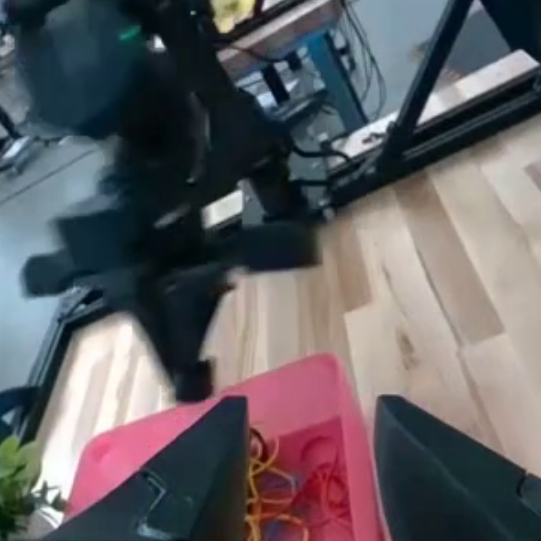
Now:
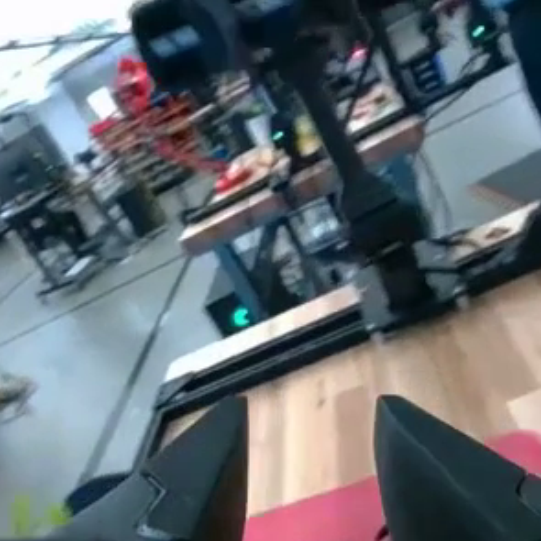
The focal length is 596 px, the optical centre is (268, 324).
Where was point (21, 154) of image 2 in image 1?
out of view
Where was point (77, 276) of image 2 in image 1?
[16, 158]
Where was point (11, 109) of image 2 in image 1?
out of view
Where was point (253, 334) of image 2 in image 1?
hidden
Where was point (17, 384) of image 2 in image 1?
out of view
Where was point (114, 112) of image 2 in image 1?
out of view
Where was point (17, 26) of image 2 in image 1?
out of view
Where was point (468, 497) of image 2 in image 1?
on the gripper
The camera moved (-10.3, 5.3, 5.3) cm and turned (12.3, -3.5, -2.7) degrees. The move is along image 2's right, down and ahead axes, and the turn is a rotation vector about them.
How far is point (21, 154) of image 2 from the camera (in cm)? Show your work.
Match in image 1: out of view, so can't triangulate
Estimated depth ≈ 512.1 cm
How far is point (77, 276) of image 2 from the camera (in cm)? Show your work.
Match in image 1: (16, 158)
Lens distortion: small
With the camera's turn undone = (16, 158) rotated by (-12.3, 3.5, 2.7) degrees = (71, 282)
Parallax in x = 71 - 77 = -6 px, too small to triangulate
Estimated depth ≈ 565.4 cm
